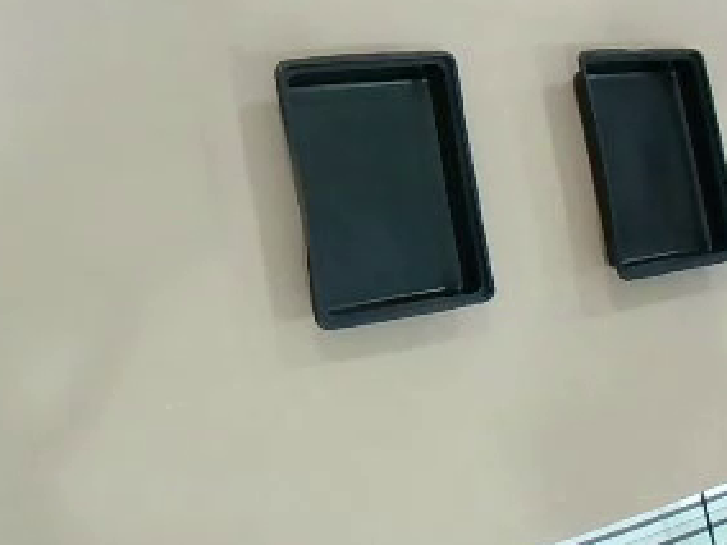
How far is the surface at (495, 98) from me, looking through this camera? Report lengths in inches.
28 in
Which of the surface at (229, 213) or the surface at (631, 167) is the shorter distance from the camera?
the surface at (229, 213)
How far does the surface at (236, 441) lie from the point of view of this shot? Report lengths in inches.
24 in
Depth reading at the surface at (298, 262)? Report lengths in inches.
26 in
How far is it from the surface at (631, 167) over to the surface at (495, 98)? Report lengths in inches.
5 in
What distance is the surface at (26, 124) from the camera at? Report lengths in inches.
23 in
